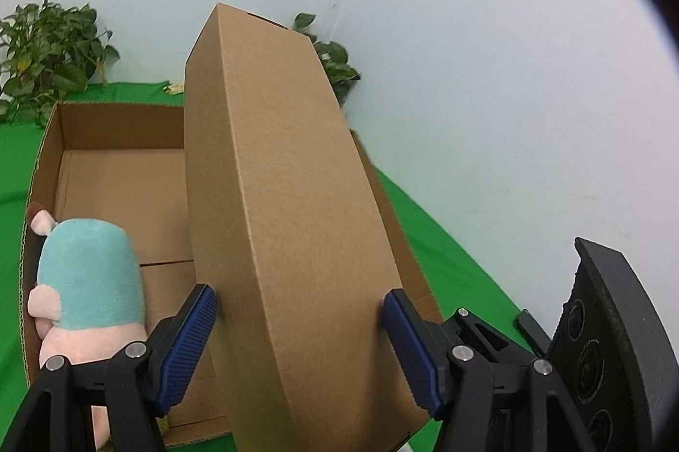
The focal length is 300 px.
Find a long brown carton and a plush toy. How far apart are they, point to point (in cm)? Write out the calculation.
Long brown carton: pixel (290, 244), depth ≈ 10.8 cm
Plush toy: pixel (85, 304), depth ≈ 15.8 cm
Gap across the image ≈ 15.2 cm
Depth gap = 15.8 - 10.8 = 5.0 cm
Distance = √(gap across the image² + depth gap²) = √(15.2² + 5.0²) = 16.0 cm
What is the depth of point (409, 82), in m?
0.80
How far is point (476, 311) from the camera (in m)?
0.49
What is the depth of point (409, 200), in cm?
80.6
